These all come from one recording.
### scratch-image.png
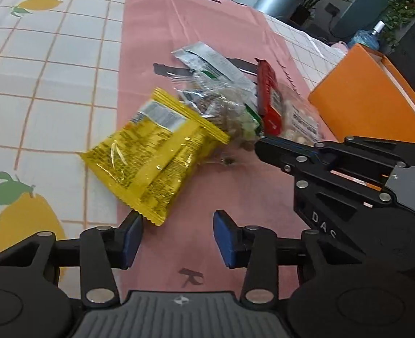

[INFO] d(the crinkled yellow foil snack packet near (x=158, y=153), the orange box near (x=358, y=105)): 287 mm
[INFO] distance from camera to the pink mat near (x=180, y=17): 340 mm
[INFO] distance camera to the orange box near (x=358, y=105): 320 mm
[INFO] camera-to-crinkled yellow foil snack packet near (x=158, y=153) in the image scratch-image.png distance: 177 mm
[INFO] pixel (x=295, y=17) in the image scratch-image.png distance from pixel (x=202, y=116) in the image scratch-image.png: 2121 mm
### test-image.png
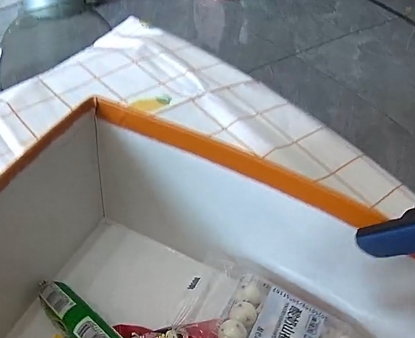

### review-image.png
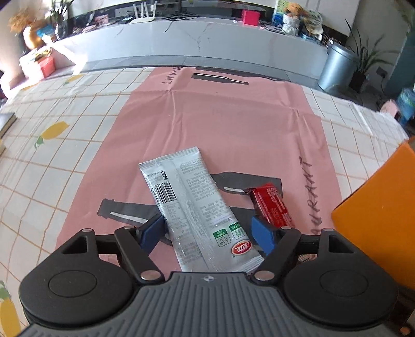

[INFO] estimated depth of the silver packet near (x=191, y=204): 162 mm
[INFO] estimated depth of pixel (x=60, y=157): 198 mm
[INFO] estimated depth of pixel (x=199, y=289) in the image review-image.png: 54 mm
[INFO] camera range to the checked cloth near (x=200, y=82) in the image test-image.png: 493 mm
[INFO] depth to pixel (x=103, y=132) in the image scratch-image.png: 192 mm
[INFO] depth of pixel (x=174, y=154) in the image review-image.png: 198 mm
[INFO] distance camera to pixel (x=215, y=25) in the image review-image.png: 1111 mm
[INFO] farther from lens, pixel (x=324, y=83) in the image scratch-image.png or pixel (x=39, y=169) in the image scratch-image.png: pixel (x=324, y=83) in the image scratch-image.png
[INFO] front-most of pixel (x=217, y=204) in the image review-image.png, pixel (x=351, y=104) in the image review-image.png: pixel (x=217, y=204) in the image review-image.png
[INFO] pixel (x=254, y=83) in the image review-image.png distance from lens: 315 mm
